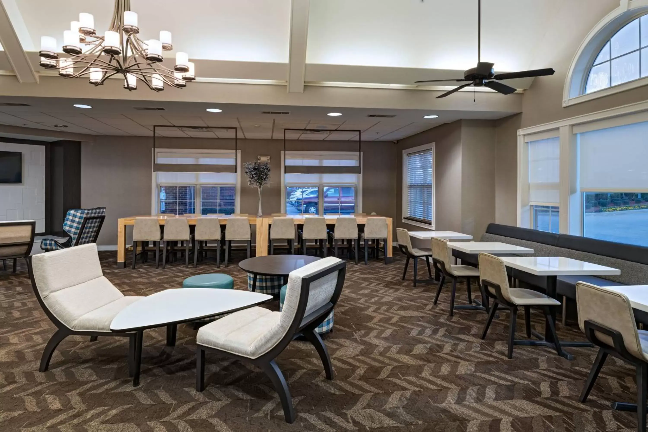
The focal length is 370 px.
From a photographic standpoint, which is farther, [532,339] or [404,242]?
[404,242]

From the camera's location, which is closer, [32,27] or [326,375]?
[326,375]

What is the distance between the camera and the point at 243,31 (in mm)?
4875

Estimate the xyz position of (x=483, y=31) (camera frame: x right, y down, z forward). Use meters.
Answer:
(2.25, -2.60, 5.20)

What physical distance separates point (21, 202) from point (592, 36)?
34.9ft

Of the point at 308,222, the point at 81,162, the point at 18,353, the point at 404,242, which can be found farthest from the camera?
the point at 81,162

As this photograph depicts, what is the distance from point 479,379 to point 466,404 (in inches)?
15.4

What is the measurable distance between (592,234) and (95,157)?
9.68 metres

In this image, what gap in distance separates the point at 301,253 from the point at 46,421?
17.7 feet

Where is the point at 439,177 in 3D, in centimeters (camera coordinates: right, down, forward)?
(225, -76, 716)

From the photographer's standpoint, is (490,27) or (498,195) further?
(498,195)

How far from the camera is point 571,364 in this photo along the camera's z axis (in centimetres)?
297

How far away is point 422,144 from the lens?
794 centimetres

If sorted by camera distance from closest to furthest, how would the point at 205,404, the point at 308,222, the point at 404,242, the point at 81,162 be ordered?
the point at 205,404, the point at 404,242, the point at 308,222, the point at 81,162

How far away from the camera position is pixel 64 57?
4.71m

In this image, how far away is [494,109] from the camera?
5648mm

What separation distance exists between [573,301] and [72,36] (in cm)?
541

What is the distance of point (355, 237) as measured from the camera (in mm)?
6984

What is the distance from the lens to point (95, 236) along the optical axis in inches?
269

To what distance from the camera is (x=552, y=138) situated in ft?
16.9

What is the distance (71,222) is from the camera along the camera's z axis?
650cm

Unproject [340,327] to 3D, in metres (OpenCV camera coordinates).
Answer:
(0.17, 1.13, 3.74)

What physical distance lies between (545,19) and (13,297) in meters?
8.01
